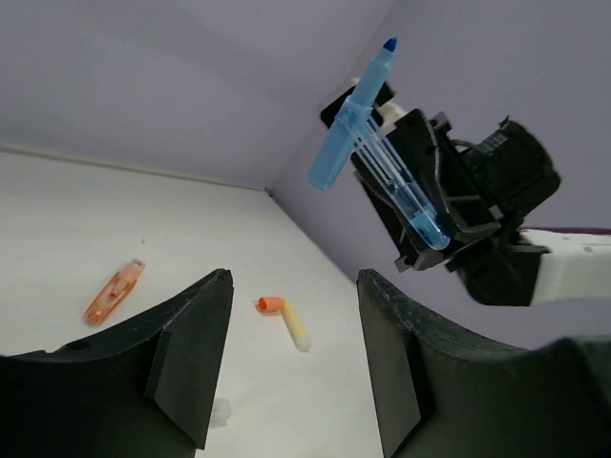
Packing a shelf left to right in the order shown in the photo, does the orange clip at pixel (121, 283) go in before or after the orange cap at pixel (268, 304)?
before
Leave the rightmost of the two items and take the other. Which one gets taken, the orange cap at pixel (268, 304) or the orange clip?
the orange clip
